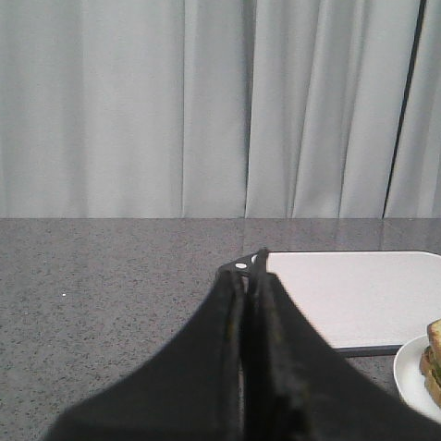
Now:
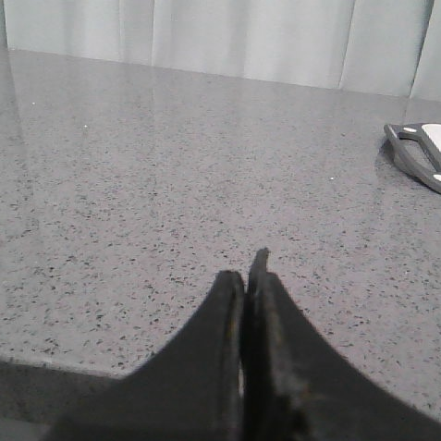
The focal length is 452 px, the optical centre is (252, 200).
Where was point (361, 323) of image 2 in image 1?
out of view
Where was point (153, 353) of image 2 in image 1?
out of view
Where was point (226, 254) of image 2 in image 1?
out of view
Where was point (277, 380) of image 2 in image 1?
on the gripper
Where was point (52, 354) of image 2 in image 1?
out of view
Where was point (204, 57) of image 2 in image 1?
[44, 203]
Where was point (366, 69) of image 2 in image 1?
[203, 199]
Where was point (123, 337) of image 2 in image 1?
out of view
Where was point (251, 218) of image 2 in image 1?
hidden
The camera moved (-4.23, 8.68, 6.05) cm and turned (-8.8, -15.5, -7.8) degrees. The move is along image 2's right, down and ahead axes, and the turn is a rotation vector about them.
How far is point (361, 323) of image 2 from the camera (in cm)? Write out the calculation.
In image 1: out of view, so can't triangulate
Depth ≈ 23.1 cm
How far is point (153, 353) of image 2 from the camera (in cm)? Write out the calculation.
In image 1: out of view, so can't triangulate
Depth ≈ 19.8 cm
